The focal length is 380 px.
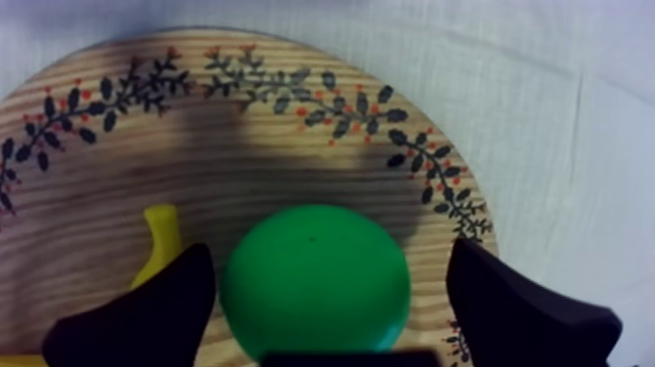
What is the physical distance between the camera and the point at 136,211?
143 mm

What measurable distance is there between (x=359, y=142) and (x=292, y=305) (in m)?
0.071

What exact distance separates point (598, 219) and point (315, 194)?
0.234 meters

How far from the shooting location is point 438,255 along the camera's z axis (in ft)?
0.596

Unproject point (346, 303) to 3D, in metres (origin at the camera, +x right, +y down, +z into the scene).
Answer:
(0.006, 0.038, 0.119)

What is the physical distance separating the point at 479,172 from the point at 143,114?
16.4 centimetres

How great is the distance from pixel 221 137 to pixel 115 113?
1.72 inches

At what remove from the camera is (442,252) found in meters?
0.182

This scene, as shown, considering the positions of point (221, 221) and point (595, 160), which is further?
point (595, 160)

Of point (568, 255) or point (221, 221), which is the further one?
point (568, 255)

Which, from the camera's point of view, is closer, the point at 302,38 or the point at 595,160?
the point at 302,38

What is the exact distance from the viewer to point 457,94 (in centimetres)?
17.6

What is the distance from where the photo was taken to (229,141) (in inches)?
5.60

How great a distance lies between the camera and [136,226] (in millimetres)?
146

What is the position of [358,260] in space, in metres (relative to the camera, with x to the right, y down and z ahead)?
(0.010, 0.025, 0.124)

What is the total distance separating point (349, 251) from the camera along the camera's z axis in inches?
4.91

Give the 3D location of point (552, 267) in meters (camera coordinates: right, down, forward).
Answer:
(0.163, 0.059, 0.234)

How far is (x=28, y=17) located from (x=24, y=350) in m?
0.169

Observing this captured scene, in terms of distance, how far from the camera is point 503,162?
19.5cm

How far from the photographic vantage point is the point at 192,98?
133 millimetres

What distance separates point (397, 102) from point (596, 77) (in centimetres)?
17.3

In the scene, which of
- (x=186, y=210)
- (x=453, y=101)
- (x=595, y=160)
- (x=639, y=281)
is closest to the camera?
(x=186, y=210)

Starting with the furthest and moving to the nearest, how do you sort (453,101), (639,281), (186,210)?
(639,281) → (453,101) → (186,210)
